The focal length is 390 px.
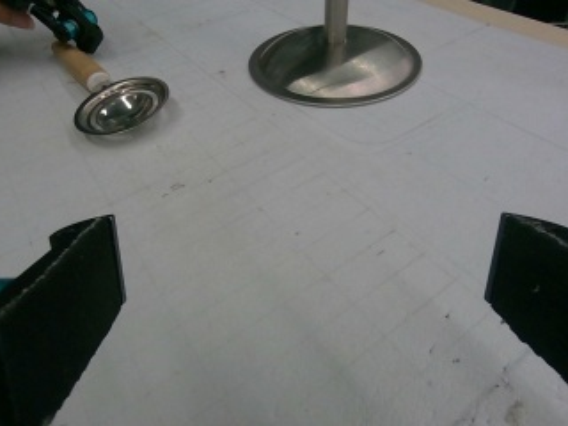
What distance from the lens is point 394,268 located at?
19.0cm

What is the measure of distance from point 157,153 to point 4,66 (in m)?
0.242

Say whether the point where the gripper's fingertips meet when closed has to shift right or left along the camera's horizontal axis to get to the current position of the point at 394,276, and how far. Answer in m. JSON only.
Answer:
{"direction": "right", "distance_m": 0.051}

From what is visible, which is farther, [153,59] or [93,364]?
[153,59]

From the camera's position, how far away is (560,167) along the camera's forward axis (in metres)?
0.236

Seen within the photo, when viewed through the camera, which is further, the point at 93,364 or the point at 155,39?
the point at 155,39

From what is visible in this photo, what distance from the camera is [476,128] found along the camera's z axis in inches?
10.45

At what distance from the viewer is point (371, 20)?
391 mm

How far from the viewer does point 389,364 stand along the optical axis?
0.518 ft

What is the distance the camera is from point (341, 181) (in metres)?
0.234

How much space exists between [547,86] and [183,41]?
31.8cm

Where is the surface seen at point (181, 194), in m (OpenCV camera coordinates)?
(-0.062, -0.011, 0.230)

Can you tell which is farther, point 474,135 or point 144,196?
point 474,135

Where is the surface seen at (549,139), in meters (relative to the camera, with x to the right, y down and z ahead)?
(0.169, -0.047, 0.255)

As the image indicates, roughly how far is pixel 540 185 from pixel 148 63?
12.80 inches

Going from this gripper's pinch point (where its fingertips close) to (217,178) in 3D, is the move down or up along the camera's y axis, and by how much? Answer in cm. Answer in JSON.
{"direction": "up", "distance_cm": 3.0}

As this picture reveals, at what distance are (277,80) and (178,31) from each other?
16.1cm

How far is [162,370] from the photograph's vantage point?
0.157m

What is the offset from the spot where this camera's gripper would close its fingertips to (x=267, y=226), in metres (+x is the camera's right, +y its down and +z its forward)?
(-0.012, -0.001, 0.098)

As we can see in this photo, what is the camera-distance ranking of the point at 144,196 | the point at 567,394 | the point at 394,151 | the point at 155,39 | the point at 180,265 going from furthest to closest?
the point at 155,39, the point at 394,151, the point at 144,196, the point at 180,265, the point at 567,394

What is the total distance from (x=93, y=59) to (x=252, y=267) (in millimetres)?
300

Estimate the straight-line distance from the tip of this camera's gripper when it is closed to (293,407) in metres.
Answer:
0.074

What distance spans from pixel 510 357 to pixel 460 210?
0.270 ft

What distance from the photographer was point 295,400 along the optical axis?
0.148 meters

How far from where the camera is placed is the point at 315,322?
0.172m

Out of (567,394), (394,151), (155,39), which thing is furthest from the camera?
(155,39)

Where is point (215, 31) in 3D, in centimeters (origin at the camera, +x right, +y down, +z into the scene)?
(-7.1, -18.8, 39.4)
